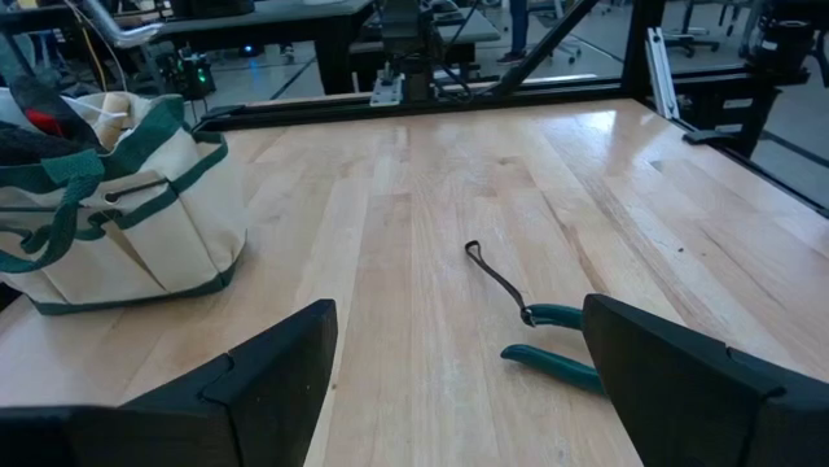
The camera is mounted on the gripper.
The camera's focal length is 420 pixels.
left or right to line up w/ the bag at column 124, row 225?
Left.
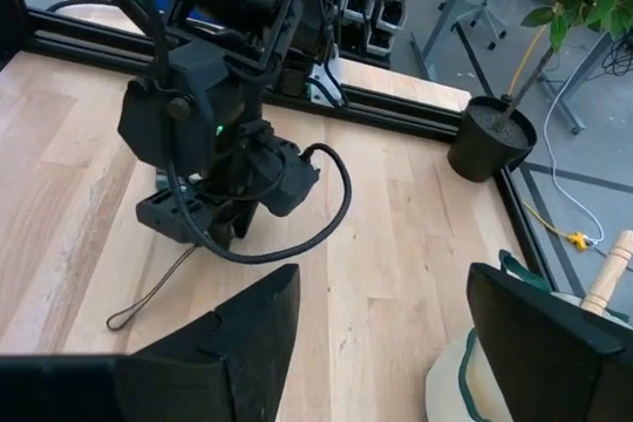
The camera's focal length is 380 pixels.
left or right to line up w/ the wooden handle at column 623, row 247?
Right.
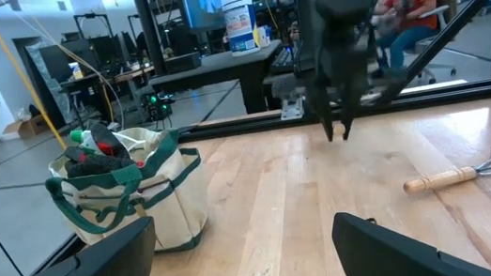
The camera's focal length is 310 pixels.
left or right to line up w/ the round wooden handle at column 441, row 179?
Right.
